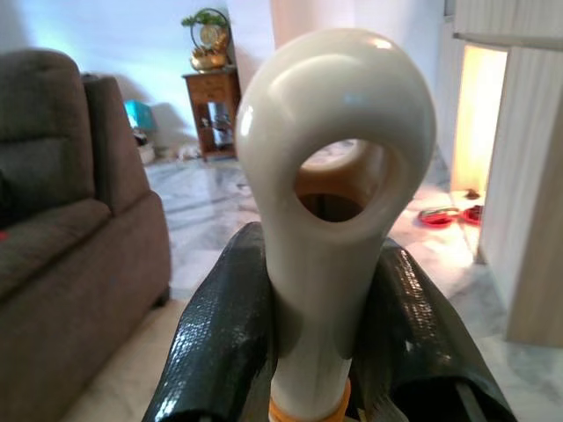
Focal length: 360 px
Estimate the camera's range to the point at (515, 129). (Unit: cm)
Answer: about 98.5 cm
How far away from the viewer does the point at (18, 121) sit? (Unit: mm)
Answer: about 874 mm
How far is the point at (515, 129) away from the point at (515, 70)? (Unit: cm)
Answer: about 17.6 cm
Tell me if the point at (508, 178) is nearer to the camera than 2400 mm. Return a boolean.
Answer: true
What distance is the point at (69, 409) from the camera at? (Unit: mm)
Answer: about 987 mm
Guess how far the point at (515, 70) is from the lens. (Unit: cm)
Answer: about 101.1 cm
